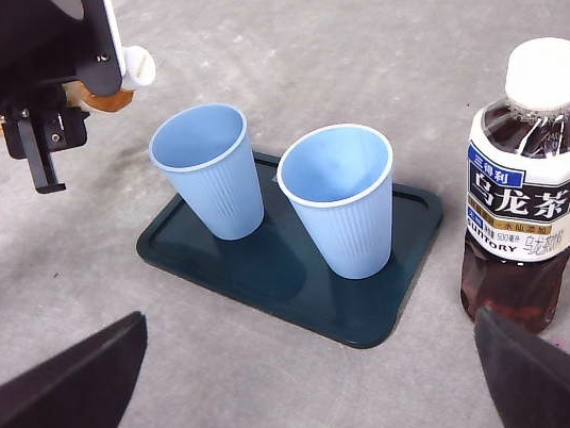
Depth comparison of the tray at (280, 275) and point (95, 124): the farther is point (95, 124).
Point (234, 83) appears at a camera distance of 64.0 cm.
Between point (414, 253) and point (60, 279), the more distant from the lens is point (60, 279).
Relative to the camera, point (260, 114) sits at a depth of 58.2 cm.
